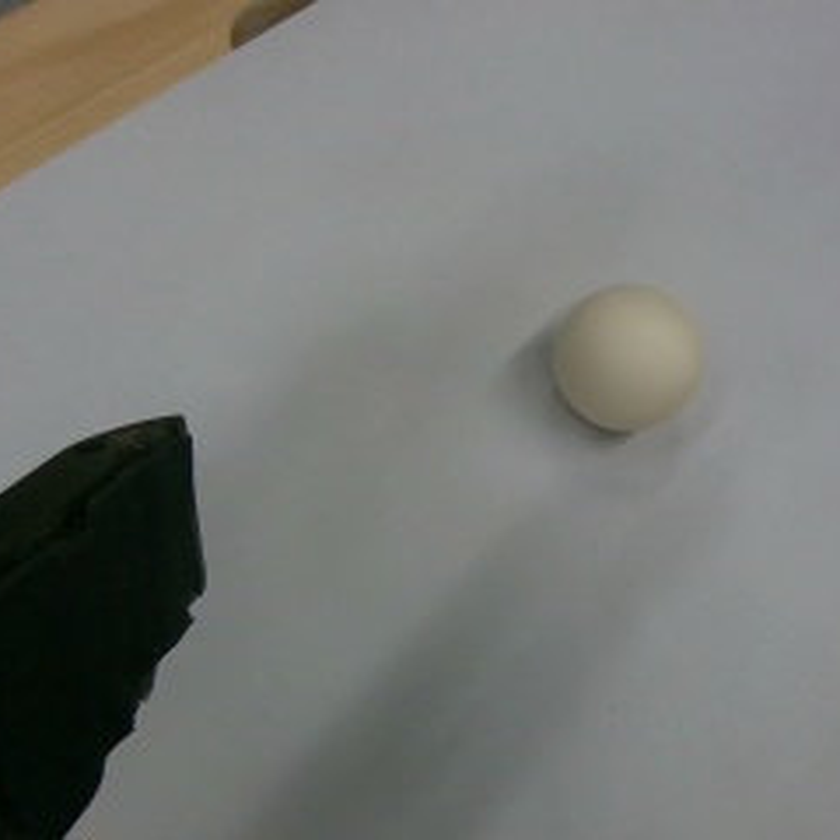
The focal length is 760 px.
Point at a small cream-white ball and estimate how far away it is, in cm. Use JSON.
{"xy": [628, 344], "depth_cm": 19.3}
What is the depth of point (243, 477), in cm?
20.6
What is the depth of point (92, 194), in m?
0.243
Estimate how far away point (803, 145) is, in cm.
28.3
